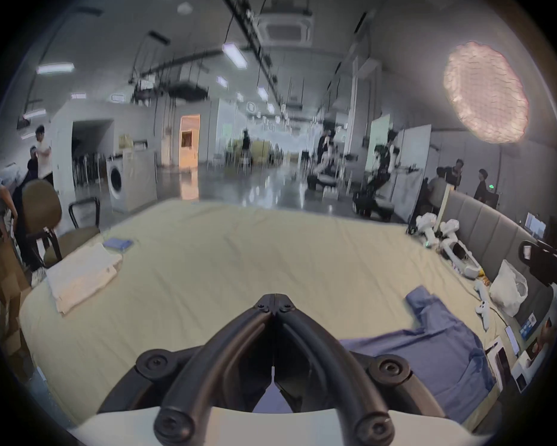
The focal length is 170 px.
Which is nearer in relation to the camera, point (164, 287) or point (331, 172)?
point (164, 287)

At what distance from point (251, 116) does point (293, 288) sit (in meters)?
7.302

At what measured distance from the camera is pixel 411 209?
228.6cm

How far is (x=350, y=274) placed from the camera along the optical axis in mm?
481

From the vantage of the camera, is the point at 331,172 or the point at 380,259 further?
the point at 331,172

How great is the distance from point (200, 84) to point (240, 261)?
7559mm

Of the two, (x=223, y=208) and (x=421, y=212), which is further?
(x=421, y=212)

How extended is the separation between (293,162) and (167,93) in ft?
19.732

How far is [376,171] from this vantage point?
2358mm

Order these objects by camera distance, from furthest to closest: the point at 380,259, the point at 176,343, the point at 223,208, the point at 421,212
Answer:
1. the point at 421,212
2. the point at 223,208
3. the point at 380,259
4. the point at 176,343

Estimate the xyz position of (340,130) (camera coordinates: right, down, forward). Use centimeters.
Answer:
(244.4, -364.4, 573.2)

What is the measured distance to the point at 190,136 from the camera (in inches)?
226.42

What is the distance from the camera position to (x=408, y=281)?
44.6cm

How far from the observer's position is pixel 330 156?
11.666 feet

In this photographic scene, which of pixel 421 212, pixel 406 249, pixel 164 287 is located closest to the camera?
pixel 164 287

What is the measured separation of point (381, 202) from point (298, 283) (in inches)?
98.40

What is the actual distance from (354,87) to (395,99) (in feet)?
5.720

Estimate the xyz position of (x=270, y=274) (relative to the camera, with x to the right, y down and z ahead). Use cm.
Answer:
(-2.1, 14.1, 44.7)

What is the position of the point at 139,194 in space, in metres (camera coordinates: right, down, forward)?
(-1.826, -0.381, 1.718)

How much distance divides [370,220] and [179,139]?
23.998 feet

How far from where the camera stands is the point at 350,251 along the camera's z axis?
608 mm

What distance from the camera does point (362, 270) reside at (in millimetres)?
501

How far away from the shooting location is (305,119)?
5.921 m
